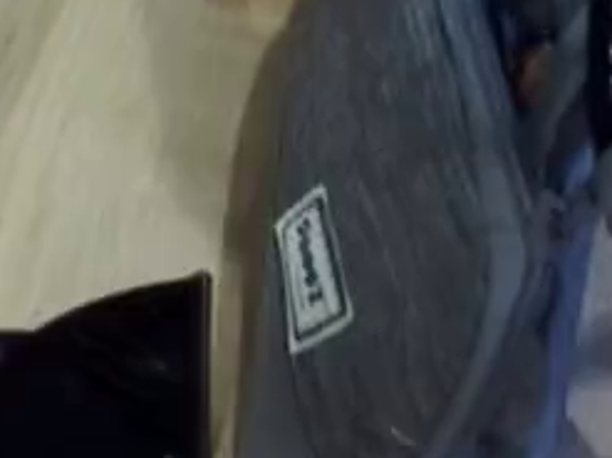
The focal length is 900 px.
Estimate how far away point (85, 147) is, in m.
0.286
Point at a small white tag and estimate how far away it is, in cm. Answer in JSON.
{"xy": [318, 313], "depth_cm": 21.5}
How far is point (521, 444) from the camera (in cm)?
18.7
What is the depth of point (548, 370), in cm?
18.0
